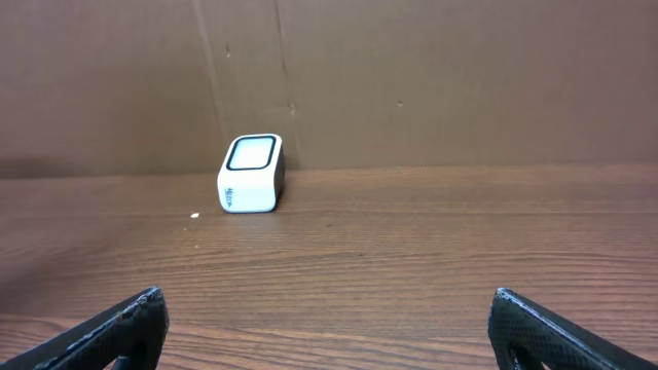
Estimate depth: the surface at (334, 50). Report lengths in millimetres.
It's about 561 mm away.
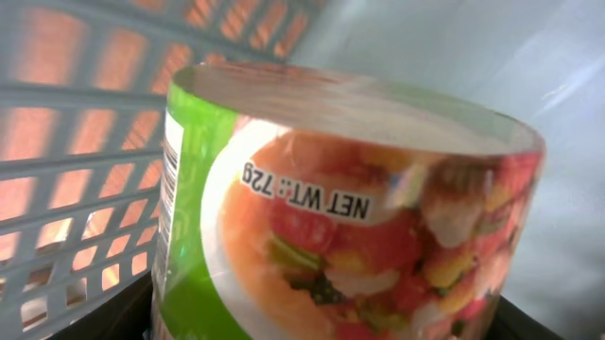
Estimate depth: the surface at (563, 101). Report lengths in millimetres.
It's about 154 mm away.
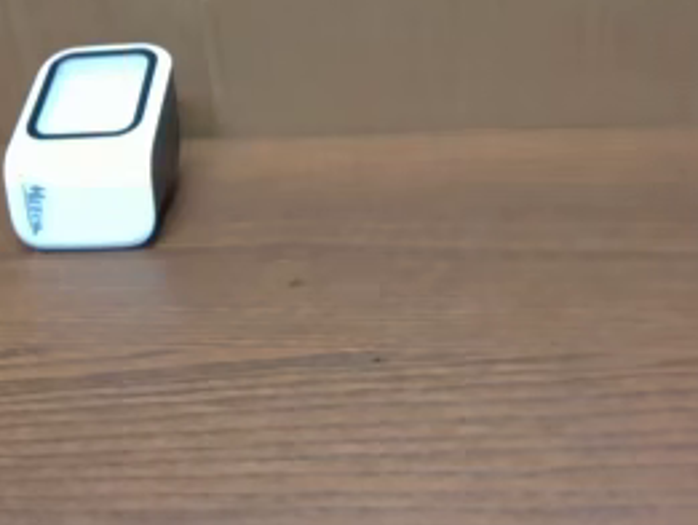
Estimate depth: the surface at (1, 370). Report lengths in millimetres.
It's about 420 mm away.
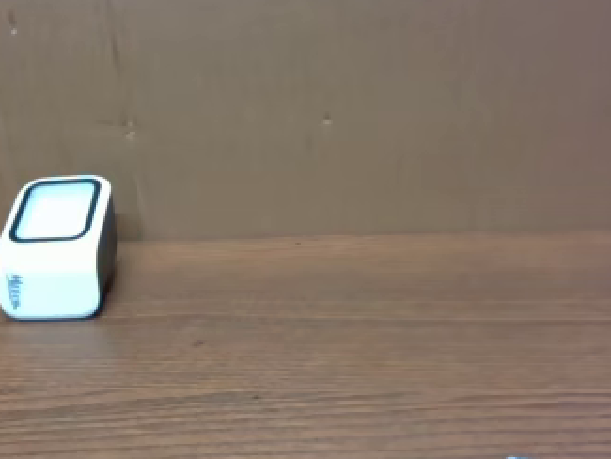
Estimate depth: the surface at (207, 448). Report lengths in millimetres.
It's about 353 mm away.
